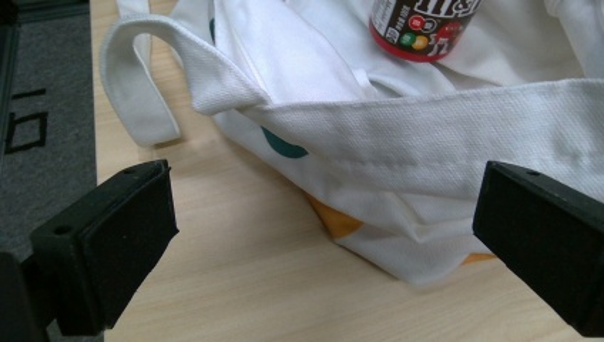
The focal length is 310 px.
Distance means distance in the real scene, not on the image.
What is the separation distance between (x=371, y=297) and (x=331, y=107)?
0.386 ft

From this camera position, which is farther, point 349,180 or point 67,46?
point 67,46

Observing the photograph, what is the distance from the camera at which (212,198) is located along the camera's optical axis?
193 millimetres

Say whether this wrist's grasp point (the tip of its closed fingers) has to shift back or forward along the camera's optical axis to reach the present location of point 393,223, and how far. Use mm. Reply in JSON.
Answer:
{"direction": "forward", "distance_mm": 28}

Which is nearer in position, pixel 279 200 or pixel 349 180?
pixel 349 180

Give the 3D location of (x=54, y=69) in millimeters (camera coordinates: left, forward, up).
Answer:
(817, 1012, 337)

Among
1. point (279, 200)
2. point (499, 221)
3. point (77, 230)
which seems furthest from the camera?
point (279, 200)

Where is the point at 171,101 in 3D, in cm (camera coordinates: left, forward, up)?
(9.3, 21.9, 4.9)

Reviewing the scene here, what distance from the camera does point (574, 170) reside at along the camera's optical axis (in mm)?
96

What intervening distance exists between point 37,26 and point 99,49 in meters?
1.216

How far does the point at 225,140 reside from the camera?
0.208 metres

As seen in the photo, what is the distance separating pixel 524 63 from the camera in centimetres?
21.6

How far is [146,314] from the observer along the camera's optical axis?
6.60 inches

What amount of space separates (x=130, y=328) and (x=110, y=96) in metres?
0.122

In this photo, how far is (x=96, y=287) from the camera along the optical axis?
0.196 ft

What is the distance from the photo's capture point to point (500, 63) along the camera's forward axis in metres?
0.198

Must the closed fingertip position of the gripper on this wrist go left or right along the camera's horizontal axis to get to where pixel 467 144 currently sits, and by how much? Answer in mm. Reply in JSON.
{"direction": "right", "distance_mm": 44}

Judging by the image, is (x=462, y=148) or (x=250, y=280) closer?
(x=462, y=148)

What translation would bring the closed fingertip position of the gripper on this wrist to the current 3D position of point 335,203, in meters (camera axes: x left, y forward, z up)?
(-0.006, 0.038, -0.013)

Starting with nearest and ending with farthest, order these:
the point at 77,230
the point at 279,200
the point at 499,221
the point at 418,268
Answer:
the point at 77,230 → the point at 499,221 → the point at 418,268 → the point at 279,200

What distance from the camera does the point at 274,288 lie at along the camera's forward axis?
17.4cm

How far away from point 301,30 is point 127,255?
0.453 ft

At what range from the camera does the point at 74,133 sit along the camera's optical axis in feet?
3.028

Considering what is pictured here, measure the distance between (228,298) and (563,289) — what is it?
150mm

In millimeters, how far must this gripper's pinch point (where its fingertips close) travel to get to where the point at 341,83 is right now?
58

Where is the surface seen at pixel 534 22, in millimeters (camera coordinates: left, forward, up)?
(-155, 204, 99)
